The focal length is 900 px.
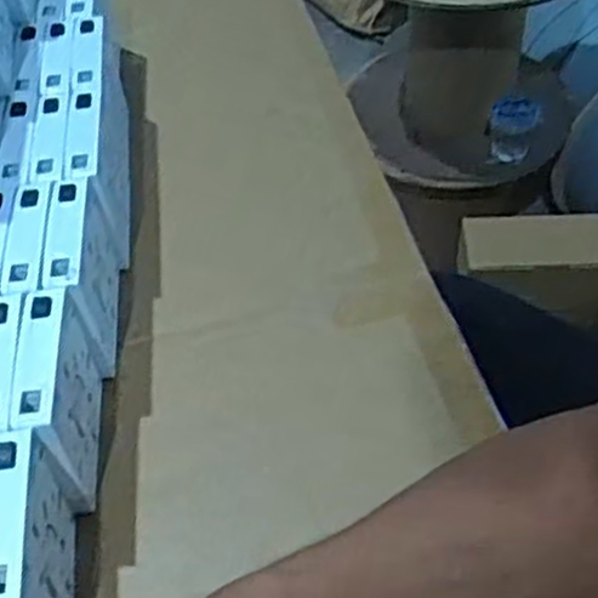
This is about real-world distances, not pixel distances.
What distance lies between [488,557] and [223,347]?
0.735 ft

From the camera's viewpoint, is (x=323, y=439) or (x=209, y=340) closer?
(x=323, y=439)

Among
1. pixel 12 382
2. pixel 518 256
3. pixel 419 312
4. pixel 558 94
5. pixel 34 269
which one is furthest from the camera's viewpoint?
pixel 558 94

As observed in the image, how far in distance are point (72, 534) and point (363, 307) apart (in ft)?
0.698

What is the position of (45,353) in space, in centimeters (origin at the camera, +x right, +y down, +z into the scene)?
(-12.6, 2.7, 44.5)

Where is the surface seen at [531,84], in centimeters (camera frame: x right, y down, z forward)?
(35.8, -33.0, 138.3)

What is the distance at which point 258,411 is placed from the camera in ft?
1.675

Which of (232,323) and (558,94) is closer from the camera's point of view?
(232,323)

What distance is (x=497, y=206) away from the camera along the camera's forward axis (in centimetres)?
130.0

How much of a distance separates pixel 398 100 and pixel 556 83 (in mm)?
254

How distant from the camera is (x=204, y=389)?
0.525 meters

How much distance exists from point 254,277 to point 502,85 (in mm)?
909

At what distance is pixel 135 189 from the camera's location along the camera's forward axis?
0.634 m

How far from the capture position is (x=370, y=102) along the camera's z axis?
1355 millimetres

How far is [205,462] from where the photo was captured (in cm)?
49.4

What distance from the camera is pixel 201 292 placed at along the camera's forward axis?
0.577 meters

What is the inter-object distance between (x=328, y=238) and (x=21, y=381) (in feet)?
0.783

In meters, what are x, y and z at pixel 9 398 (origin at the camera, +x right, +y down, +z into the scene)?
(-0.138, 0.047, 0.424)

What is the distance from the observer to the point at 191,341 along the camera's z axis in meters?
0.553

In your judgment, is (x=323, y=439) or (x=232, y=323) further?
(x=232, y=323)

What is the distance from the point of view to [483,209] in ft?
4.258

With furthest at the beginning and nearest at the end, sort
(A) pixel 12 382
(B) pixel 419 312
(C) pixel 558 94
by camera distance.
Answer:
(C) pixel 558 94 > (B) pixel 419 312 > (A) pixel 12 382

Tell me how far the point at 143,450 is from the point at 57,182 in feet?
0.533
